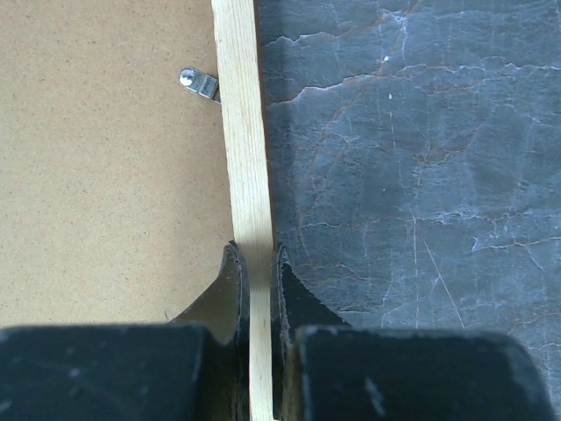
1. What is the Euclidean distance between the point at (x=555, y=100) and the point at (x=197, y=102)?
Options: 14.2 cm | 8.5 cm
14.2 cm
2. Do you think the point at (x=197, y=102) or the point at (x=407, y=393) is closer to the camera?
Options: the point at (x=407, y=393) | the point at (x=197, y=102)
the point at (x=407, y=393)
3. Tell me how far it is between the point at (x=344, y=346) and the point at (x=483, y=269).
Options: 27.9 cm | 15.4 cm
15.4 cm
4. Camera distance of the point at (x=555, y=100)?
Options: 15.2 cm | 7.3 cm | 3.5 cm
15.2 cm
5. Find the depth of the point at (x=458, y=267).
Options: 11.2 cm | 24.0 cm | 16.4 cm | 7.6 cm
16.4 cm
